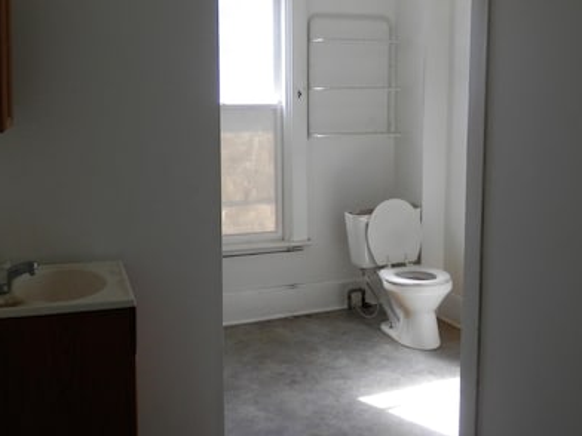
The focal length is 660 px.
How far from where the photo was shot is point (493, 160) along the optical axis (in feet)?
6.67

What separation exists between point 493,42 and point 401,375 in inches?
78.1

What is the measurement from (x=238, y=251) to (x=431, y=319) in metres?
1.23

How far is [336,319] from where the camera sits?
4270 millimetres

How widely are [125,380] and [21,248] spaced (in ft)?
2.18

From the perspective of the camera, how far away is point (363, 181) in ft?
14.6

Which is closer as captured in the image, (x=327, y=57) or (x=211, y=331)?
(x=211, y=331)

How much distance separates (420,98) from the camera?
410cm

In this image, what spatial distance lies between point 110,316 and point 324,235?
2.56m

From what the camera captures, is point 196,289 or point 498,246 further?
point 196,289

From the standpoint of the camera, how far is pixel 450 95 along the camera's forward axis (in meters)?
4.09

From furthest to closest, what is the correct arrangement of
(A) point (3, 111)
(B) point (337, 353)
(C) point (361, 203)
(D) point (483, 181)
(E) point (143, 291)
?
(C) point (361, 203) → (B) point (337, 353) → (E) point (143, 291) → (D) point (483, 181) → (A) point (3, 111)

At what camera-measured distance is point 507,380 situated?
2.05m

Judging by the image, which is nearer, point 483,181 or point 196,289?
point 483,181

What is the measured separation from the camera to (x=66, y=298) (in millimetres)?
2206

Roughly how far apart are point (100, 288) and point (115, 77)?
739 mm

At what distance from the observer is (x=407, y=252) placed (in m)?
4.13

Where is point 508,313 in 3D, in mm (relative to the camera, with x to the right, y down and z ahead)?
(664, 291, 2029)

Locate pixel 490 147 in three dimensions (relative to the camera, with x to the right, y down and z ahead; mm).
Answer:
(623, -220, 2043)

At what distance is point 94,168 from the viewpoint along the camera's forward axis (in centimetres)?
235

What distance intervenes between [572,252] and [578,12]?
2.07 ft

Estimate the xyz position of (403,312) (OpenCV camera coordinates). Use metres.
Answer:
(0.64, 0.54, 3.83)

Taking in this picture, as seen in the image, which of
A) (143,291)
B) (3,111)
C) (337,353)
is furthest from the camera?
(337,353)
